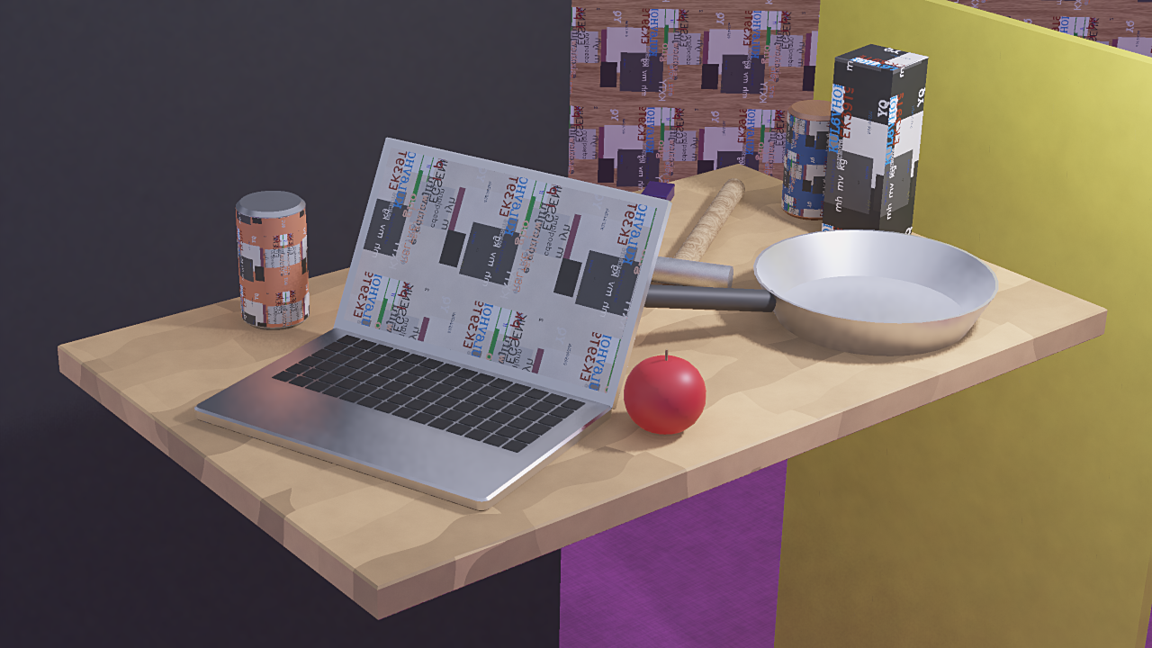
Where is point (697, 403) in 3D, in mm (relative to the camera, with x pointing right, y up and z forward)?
(104, -68, 1686)

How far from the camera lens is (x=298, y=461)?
5.429 ft

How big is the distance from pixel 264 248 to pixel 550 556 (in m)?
1.140

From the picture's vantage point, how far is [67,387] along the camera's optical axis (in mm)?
2273

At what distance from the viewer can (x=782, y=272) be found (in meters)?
2.002

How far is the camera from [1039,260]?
7.252 ft

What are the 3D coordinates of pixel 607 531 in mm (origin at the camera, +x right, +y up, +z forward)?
(55, -358, 3390)

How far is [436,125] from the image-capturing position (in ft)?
8.163

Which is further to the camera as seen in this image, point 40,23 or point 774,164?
point 774,164

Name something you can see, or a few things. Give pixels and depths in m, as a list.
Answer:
- box (874, 139): 2.064 m
- laptop (464, 328): 1.812 m

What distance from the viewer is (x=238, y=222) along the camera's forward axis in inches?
73.35

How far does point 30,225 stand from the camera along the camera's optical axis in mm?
2174

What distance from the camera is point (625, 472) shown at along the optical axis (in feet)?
5.410

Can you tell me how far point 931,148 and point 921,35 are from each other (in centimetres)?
13.3

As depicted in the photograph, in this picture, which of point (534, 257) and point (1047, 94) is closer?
point (534, 257)

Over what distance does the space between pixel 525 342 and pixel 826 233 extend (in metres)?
0.416

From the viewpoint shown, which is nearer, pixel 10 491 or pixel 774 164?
pixel 10 491

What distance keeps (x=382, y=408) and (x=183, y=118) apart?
67.6 cm
